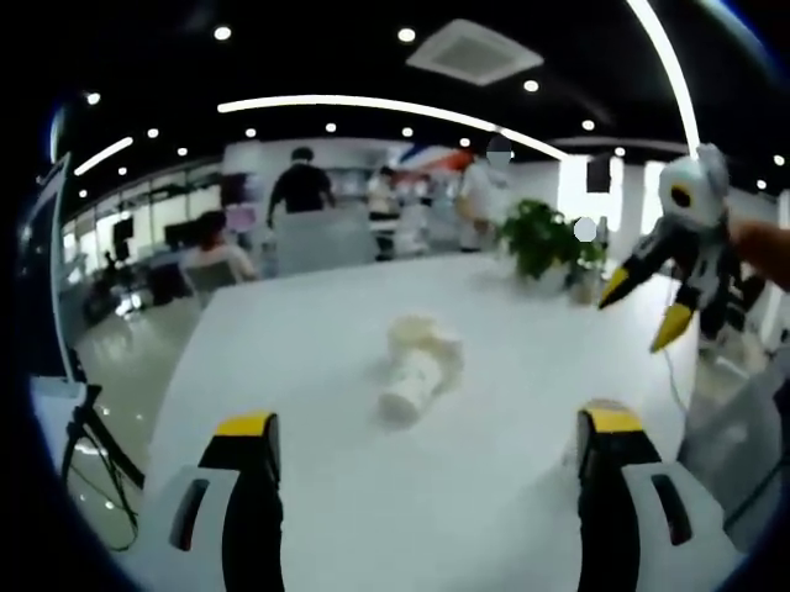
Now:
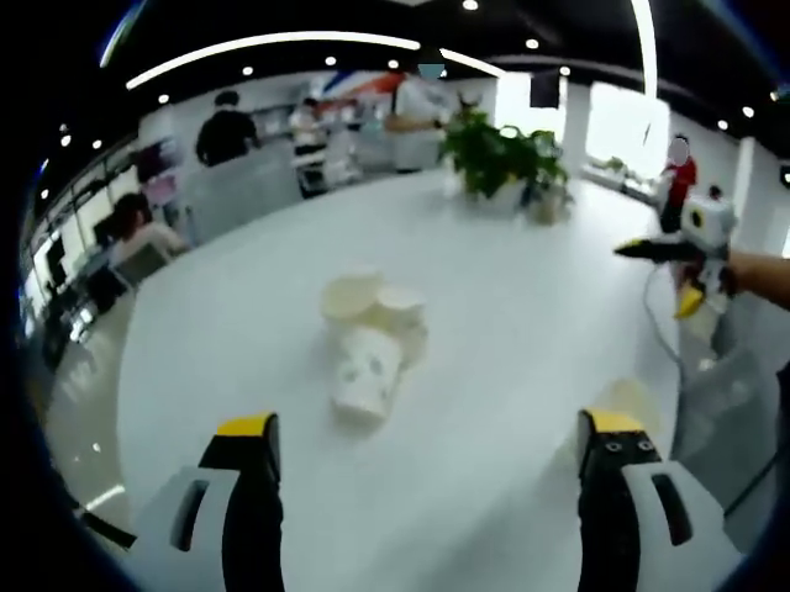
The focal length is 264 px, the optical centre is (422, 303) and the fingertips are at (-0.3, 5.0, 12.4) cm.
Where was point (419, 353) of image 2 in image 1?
[454, 381]
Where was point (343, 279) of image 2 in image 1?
[408, 317]
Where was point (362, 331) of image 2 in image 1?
[415, 350]
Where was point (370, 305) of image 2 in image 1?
[425, 335]
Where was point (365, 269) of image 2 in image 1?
[425, 314]
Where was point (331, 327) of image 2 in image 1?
[392, 348]
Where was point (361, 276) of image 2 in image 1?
[421, 318]
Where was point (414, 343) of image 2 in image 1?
[452, 371]
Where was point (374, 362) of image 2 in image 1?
[421, 374]
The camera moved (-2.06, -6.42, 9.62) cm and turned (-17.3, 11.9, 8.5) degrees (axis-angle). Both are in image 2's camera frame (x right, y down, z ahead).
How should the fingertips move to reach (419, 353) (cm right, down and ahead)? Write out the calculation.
In image 1: (454, 381)
Lens distortion: small
Without the rotation = (454, 381) rotated by (17.3, -11.9, -8.5) degrees = (403, 298)
Parallax in y = 298 - 353 = -55 px
Pixels from centre = 298 - 303 = -5 px
Depth = (focal length * move down - pixels from centre * move ahead) / parallax = (264 * (-6.42) - (-5) * 9.62) / (-55) = (-1694.88 - (-48.1)) / (-55) = -1646.78 / (-55) = 29.9 cm
Right of the camera = (x - centre x) * depth / focal length = (419 - 422) * 29.9 / 264 = -0.3 cm
Down from the camera = (y - centre y) * depth / focal length = (353 - 303) * 29.9 / 264 = 5.7 cm
Offset = (right, down, depth) - fingertips = (-0.3, 5.7, 29.9) - (-0.3, 5.0, 12.4) = (0.0, 0.7, 17.5) cm
Would closing now pinch that exact spot? no
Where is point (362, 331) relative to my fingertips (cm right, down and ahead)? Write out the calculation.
In image 1: (415, 350)
Lens distortion: small
Without the rotation = (415, 350) rotated by (17.3, -11.9, -8.5) degrees = (360, 275)
Parallax in y = 275 - 331 = -56 px
Pixels from centre = 275 - 303 = -28 px
Depth = (focal length * move down - pixels from centre * move ahead) / parallax = (264 * (-6.42) - (-28) * 9.62) / (-56) = (-1694.88 - (-269.36)) / (-56) = -1425.52 / (-56) = 25.5 cm
Right of the camera = (x - centre x) * depth / focal length = (362 - 422) * 25.5 / 264 = -5.8 cm
Down from the camera = (y - centre y) * depth / focal length = (331 - 303) * 25.5 / 264 = 2.7 cm
Offset = (right, down, depth) - fingertips = (-5.8, 2.7, 25.5) - (-0.3, 5.0, 12.4) = (-5.5, -2.3, 13.1) cm
Would closing now pinch that exact spot? no
